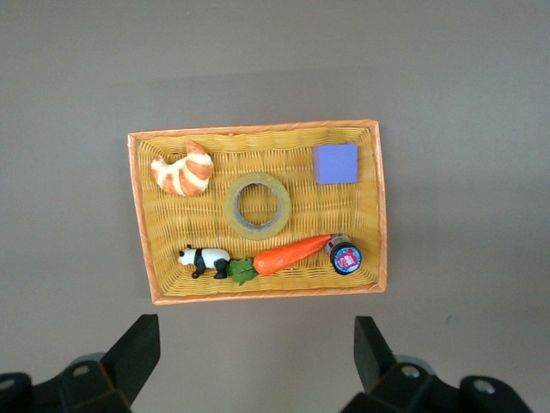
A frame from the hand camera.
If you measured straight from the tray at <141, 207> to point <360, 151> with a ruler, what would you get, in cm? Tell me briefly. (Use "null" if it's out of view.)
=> Roughly 37.1 centimeters in a straight line.
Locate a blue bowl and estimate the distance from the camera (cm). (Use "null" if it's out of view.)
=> null
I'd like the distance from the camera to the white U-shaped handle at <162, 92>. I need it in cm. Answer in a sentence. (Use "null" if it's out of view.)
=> null
